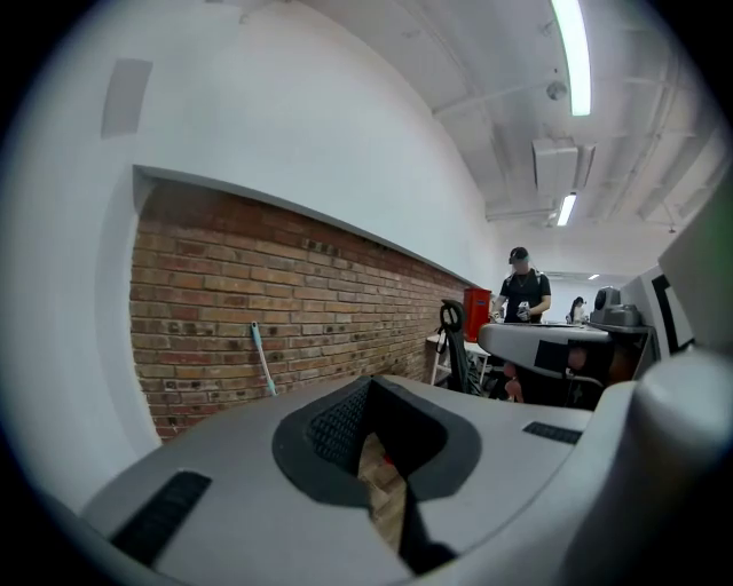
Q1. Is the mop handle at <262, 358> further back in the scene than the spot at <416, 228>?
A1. No

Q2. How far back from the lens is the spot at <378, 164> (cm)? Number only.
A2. 82.5

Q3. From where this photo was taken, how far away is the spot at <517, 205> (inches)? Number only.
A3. 99.1

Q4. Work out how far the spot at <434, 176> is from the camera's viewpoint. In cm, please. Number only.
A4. 125.4

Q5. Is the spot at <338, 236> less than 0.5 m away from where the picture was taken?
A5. No

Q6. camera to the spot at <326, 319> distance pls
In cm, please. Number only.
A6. 87.1

